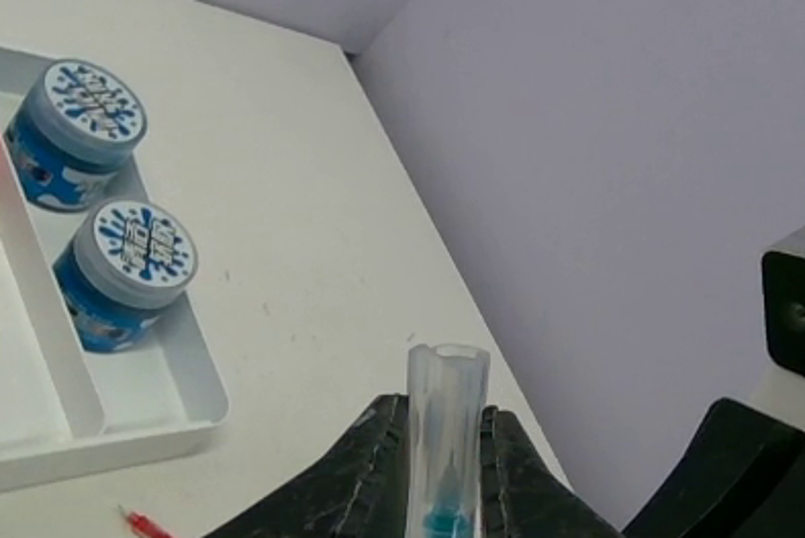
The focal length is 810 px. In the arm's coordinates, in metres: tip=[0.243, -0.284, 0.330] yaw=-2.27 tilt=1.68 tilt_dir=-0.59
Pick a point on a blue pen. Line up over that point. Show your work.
Blue pen: at (446, 377)
Where the gripper would land: (443, 424)
Error right in the image ~ -0.008 m
Error up in the image ~ 0.001 m
Image right, in the arm's axes = (cos(yaw), sin(yaw)) = (cos(-2.27), sin(-2.27)) = (-0.644, -0.765)
Image up, in the arm's axes = (-sin(yaw), cos(yaw)) = (0.765, -0.644)
Move = error right * image right + error up * image up = -0.008 * (-0.644, -0.765) + 0.001 * (0.765, -0.644) = (0.006, 0.005) m
Target = tip + move = (0.243, -0.284) + (0.006, 0.005) = (0.249, -0.279) m
Length of the move = sqrt(0.006**2 + 0.005**2) = 0.008 m
Lined up already (within 0.02 m)? 0.008 < 0.02, so yes
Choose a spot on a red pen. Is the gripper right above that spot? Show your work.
Red pen: at (146, 530)
Where the gripper would land: (443, 424)
Error right in the image ~ 0.054 m, after correcting for the viewing angle (in raw pixels, the point is left of the landing spot)
Error up in the image ~ 0.150 m, after correcting for the viewing angle (in raw pixels, the point is below the landing spot)
Image right, in the arm's axes = (cos(yaw), sin(yaw)) = (cos(-2.27), sin(-2.27)) = (-0.644, -0.765)
Image up, in the arm's axes = (-sin(yaw), cos(yaw)) = (0.765, -0.644)
Move = error right * image right + error up * image up = 0.054 * (-0.644, -0.765) + 0.150 * (0.765, -0.644) = (0.080, -0.138) m
Target = tip + move = (0.243, -0.284) + (0.080, -0.138) = (0.323, -0.422) m
Length of the move = sqrt(0.080**2 + (-0.138)**2) = 0.160 m
Lined up (within 0.02 m)? 0.160 >= 0.02, so no
